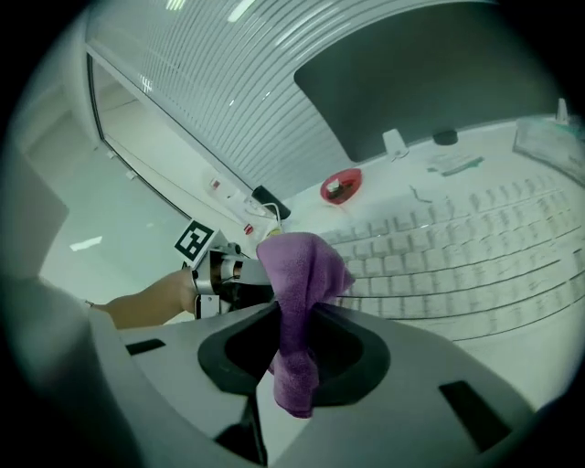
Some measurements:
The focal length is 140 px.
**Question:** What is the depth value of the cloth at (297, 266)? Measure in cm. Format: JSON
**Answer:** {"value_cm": 9.8}

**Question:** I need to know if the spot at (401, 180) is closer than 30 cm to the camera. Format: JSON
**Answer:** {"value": true}

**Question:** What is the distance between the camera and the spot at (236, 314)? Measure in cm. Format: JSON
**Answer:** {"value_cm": 7.8}

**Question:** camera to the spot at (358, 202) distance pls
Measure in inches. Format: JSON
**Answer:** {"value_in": 9.6}

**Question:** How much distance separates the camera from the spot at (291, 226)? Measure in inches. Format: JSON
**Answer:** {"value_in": 14.2}

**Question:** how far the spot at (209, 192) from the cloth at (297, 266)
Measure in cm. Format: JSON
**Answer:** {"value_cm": 175.6}

